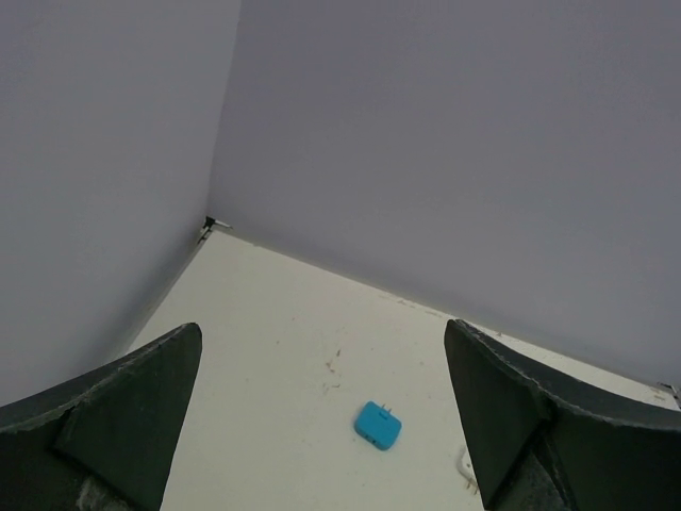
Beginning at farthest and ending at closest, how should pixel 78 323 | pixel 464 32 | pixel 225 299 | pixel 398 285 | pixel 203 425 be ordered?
pixel 398 285 > pixel 225 299 > pixel 464 32 > pixel 203 425 > pixel 78 323

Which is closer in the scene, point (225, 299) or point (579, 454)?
point (579, 454)

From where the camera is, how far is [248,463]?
1.769ft

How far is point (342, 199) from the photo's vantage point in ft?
2.671

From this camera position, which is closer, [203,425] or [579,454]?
[579,454]

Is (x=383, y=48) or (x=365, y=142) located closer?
(x=383, y=48)

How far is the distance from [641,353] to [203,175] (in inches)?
40.28

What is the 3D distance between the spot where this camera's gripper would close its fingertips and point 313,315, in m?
0.629

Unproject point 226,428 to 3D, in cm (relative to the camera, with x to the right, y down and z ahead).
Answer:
(-16.6, 23.2, 56.3)

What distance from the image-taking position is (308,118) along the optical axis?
730mm

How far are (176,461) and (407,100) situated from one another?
2.053 feet

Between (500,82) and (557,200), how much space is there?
0.243 metres

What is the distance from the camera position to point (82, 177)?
41.4 centimetres

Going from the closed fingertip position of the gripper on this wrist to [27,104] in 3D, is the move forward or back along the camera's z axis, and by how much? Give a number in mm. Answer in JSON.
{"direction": "forward", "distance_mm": 165}

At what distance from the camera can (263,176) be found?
0.812 meters

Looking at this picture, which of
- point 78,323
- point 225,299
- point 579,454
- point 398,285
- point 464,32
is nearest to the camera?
point 579,454

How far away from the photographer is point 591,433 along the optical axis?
63 mm

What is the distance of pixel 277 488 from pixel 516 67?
689 mm

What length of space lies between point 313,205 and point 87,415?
76.4 centimetres

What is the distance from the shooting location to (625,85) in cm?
61.9

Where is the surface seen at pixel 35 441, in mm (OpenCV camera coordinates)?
(-51, 30, 67)

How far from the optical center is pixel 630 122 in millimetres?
649

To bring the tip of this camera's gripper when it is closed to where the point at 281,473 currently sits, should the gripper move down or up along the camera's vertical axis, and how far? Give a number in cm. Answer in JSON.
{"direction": "down", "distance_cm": 25.8}

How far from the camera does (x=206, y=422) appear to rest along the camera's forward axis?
0.563m

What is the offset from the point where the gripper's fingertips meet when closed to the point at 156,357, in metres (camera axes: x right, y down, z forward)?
(-0.044, 0.002, -0.036)

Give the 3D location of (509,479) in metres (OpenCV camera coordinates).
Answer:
(0.037, 0.050, 0.094)

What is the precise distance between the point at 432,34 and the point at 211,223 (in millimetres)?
565
